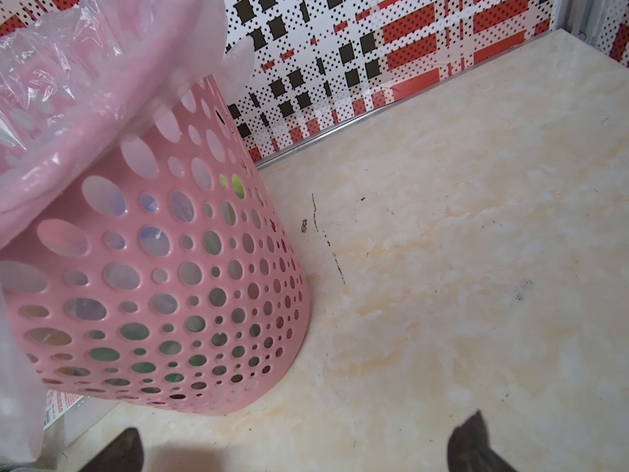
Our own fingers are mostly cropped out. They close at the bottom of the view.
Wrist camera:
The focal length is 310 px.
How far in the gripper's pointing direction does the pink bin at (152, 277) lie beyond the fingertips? 7.3 cm
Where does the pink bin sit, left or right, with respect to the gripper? left
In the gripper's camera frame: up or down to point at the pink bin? up
